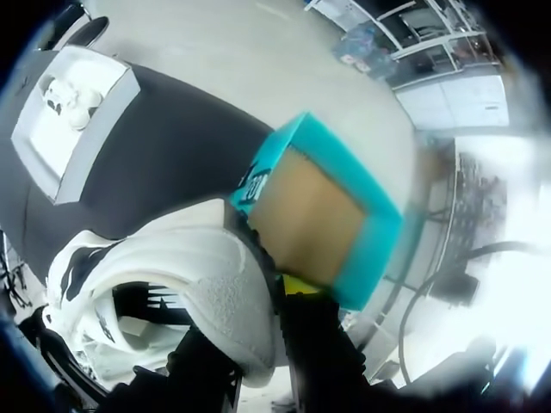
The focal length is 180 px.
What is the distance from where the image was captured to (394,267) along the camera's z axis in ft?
6.69

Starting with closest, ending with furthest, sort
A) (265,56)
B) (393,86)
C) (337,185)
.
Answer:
1. (337,185)
2. (265,56)
3. (393,86)

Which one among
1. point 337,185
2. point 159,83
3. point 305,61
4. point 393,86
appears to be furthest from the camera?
point 393,86

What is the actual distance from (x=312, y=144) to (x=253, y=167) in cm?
12.7

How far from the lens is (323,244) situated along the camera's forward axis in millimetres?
482

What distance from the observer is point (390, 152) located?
1.76 meters

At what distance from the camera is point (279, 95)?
1.18 m

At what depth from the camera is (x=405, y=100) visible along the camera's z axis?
5.606 feet

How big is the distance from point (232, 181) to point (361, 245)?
0.42m

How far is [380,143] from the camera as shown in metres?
1.68

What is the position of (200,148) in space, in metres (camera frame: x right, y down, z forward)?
(-0.145, -0.123, 0.346)

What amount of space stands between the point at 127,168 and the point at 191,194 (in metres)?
0.16

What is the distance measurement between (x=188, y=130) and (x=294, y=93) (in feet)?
3.96

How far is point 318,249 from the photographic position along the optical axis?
0.48m

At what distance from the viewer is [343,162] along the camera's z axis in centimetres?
34.1

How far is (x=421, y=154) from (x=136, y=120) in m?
3.40

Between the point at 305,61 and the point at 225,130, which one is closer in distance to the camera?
the point at 225,130

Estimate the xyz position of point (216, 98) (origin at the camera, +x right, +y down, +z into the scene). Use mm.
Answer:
(-120, -245, 344)

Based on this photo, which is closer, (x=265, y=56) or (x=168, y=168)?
(x=168, y=168)

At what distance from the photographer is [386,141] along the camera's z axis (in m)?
1.72

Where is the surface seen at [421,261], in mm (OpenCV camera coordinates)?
(2250, 796, 1911)

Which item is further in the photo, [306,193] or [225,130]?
[306,193]

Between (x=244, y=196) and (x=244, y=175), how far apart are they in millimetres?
125
